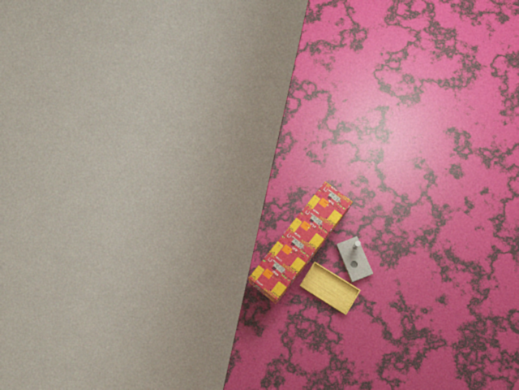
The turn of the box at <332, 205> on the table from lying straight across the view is 52 degrees.
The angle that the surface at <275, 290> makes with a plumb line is 90 degrees.
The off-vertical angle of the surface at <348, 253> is 90 degrees.
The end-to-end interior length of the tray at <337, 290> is 90 millimetres.
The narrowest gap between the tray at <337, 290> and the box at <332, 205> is 8 millimetres.
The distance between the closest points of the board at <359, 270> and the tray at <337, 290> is 5 millimetres.
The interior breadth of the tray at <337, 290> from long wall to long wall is 46 millimetres.
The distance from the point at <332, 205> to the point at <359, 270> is 129 millimetres.
